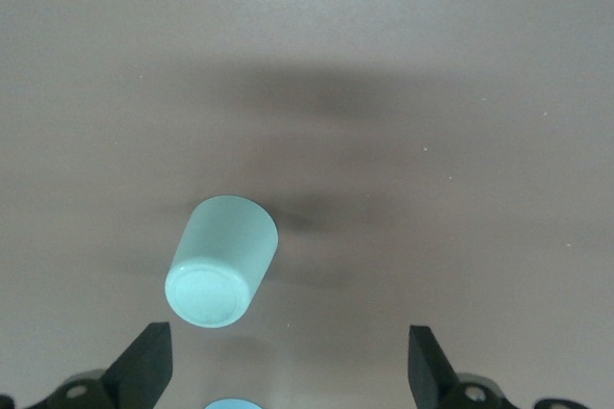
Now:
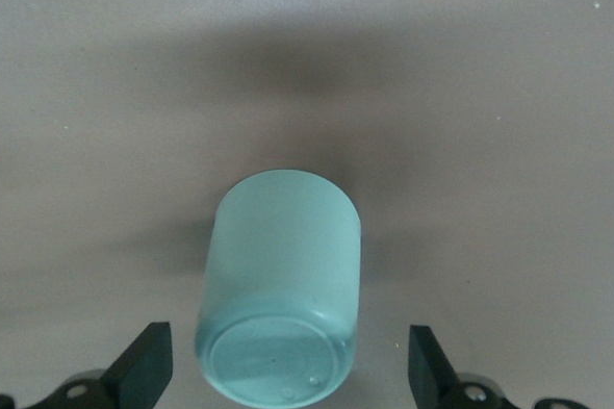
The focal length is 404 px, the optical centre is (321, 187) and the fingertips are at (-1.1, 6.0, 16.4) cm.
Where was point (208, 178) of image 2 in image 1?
[192, 189]
